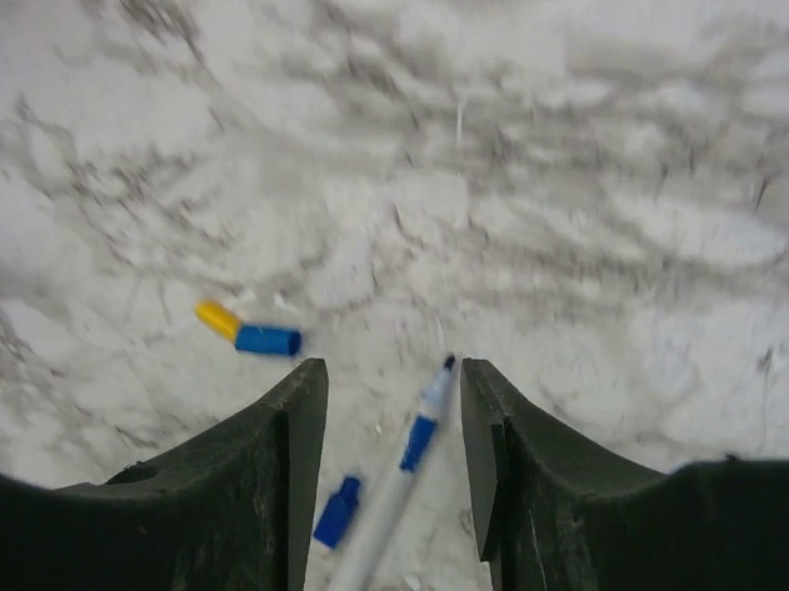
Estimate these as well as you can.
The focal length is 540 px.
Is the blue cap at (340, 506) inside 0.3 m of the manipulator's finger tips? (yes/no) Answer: yes
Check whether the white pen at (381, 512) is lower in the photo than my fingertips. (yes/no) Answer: yes
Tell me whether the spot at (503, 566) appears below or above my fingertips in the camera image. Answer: below
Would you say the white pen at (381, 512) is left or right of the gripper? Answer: left
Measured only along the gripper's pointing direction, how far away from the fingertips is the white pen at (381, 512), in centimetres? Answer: 0.7 cm
